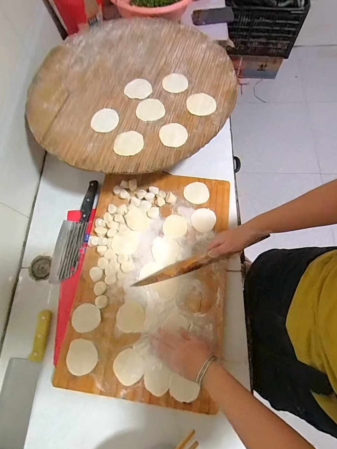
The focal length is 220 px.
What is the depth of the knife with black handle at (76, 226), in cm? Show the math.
Opposite edges: (89, 182), (62, 281)
Physical span ≈ 29.2 cm
Apparent span = √((89 - 62)² + (281 - 182)²) = 103 px
Depth = focal length × physical span / apparent span = 220 × 29.2 / 103 = 62.4 cm
